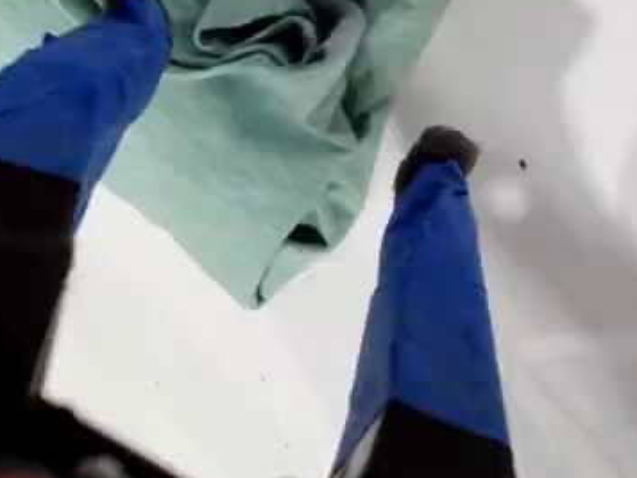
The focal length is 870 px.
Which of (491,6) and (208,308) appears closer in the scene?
(491,6)

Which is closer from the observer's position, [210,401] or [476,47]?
[476,47]

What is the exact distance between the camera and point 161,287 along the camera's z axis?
35.4cm

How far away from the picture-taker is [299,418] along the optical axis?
0.345 m

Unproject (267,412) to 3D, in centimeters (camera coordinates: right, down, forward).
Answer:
(-2.0, 6.9, 35.2)

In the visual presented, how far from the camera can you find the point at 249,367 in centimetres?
34.8

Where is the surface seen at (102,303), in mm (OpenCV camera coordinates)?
(-88, 26, 372)

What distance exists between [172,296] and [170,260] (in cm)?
1.6

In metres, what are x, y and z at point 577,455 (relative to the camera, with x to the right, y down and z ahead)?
(0.087, 0.073, 0.294)

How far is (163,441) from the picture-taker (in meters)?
0.389

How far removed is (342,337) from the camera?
0.320 m

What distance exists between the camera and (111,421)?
0.400 meters

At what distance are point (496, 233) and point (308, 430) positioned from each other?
0.393ft

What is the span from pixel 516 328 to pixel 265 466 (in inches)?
5.22

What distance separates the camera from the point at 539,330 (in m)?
0.282

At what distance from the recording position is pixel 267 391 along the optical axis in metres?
0.348

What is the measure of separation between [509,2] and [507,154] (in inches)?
1.82

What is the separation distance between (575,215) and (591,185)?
11 millimetres

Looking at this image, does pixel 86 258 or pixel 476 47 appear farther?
pixel 86 258

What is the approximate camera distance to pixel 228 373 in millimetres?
354

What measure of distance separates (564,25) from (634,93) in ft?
0.090
